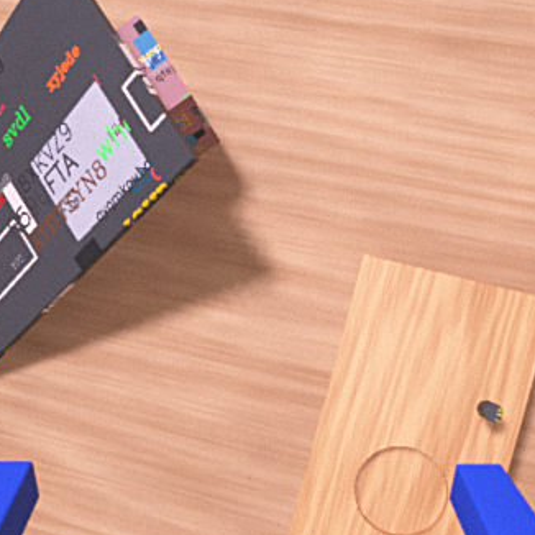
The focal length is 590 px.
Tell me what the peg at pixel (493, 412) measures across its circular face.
0.3in.
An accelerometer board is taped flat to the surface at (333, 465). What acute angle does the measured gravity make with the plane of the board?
90°.
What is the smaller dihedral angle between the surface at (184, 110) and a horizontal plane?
89°.
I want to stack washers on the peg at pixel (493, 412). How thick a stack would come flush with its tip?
0.5in.
